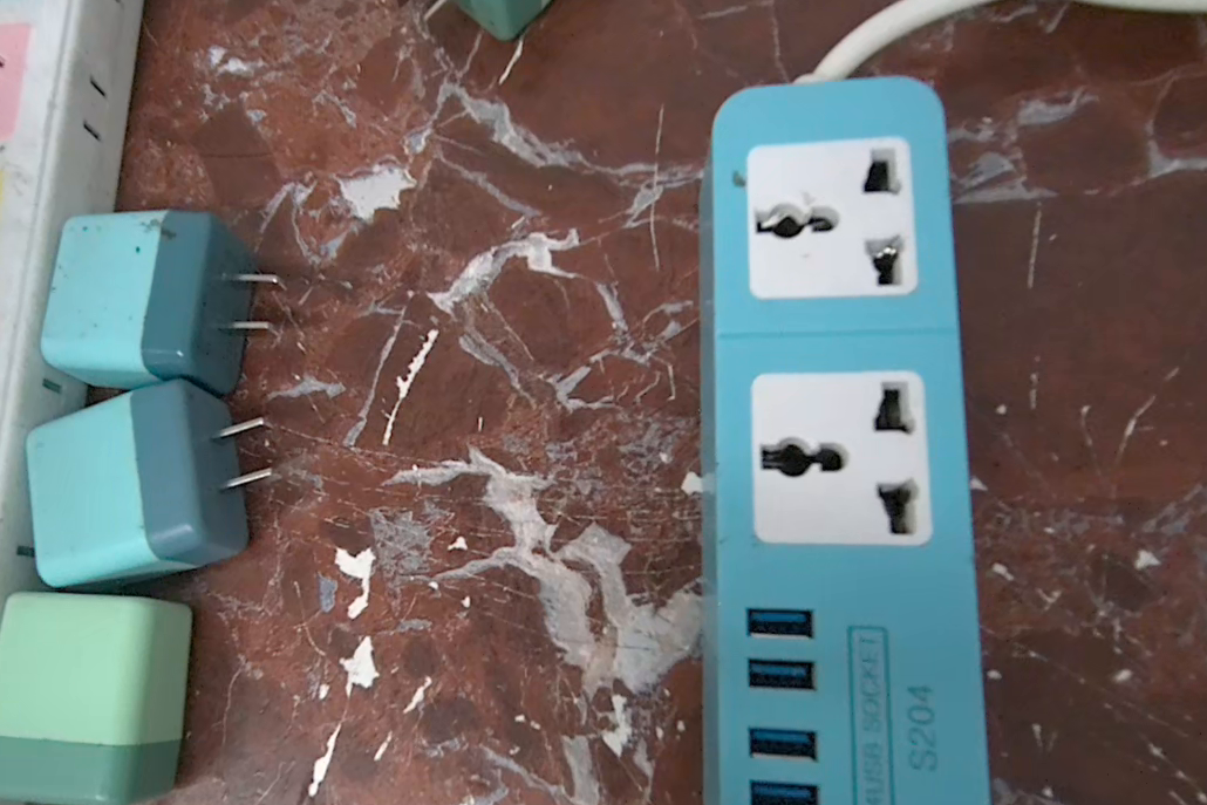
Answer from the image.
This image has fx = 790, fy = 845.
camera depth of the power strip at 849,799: 152 millimeters.
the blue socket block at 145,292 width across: 51 millimeters.
